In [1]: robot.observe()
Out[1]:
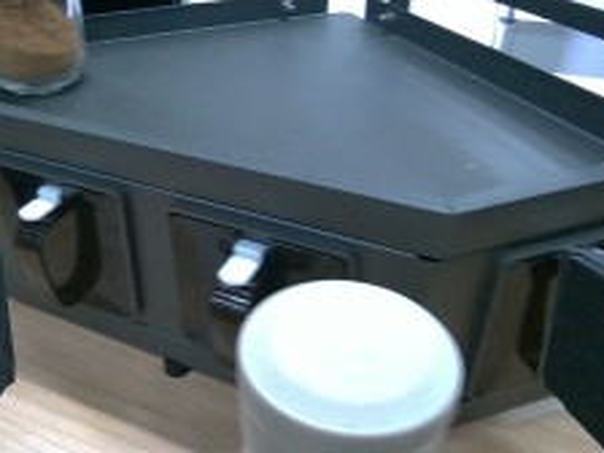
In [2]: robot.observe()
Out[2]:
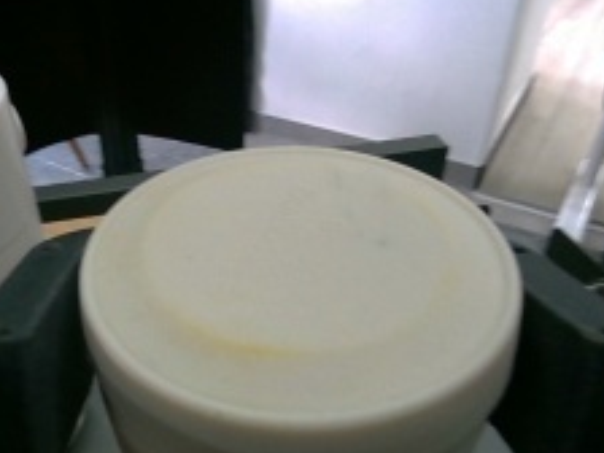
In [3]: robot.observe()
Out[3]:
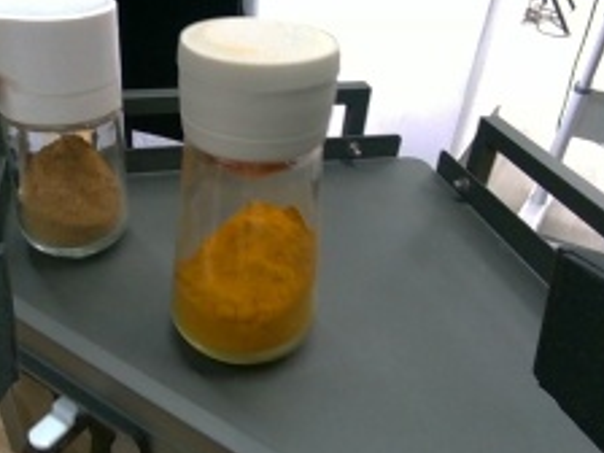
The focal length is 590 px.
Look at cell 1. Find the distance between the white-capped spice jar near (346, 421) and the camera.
~111 mm

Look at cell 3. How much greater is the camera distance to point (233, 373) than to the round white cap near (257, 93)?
~45 mm

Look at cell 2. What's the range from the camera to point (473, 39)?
~1696 mm

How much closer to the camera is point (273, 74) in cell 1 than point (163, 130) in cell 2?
1227 mm

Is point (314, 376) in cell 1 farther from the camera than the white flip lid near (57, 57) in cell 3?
no

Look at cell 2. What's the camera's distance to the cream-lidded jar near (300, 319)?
~61 mm

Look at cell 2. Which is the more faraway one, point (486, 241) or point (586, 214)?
point (586, 214)

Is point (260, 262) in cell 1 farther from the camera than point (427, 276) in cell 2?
yes

